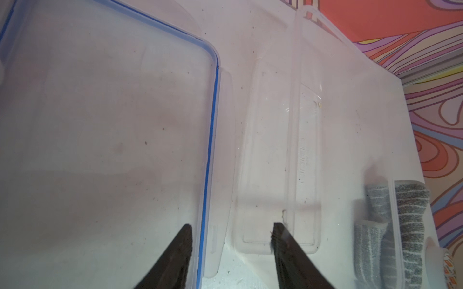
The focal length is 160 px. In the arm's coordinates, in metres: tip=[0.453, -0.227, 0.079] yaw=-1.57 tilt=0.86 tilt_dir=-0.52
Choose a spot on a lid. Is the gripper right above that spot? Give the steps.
Lid: pixel (100, 112)
Going straight down, the gripper lands at: (198, 216)
Error right in the image ≈ -0.083 m
Error up in the image ≈ 0.079 m
Image right, in the arm's axes = (cos(yaw), sin(yaw)) = (cos(-1.57), sin(-1.57)) = (0.001, -1.000)
Image up, in the arm's axes = (-sin(yaw), cos(yaw)) = (1.000, 0.001)
Move = error right * image right + error up * image up = -0.083 * (0.001, -1.000) + 0.079 * (1.000, 0.001) = (0.079, 0.083) m
Goal = tip + move = (0.453, -0.227) + (0.079, 0.083) = (0.532, -0.144) m
Distance to move = sqrt(0.079^2 + 0.083^2) = 0.115 m
Lined up (within 0.02 m)? 0.115 >= 0.02, so no
